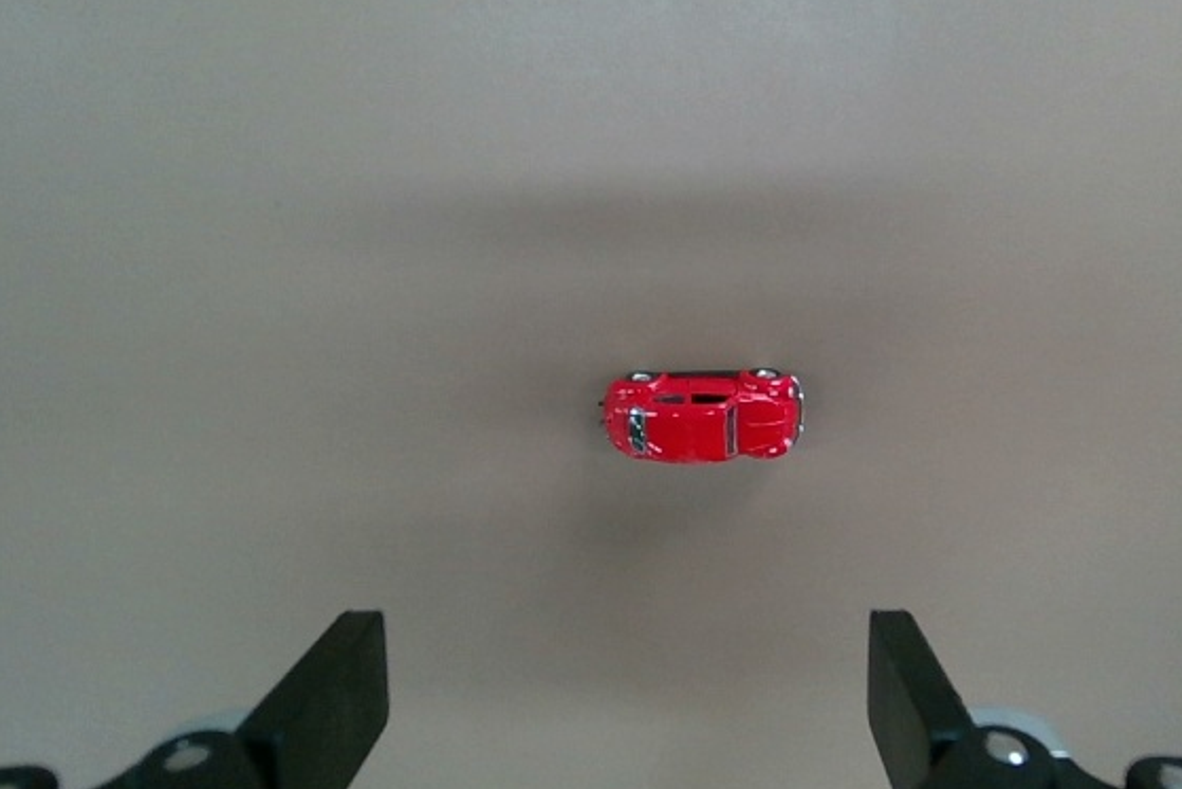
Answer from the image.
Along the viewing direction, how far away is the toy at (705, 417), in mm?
407 mm, roughly.
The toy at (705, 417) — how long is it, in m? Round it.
I'd guess 0.10 m.
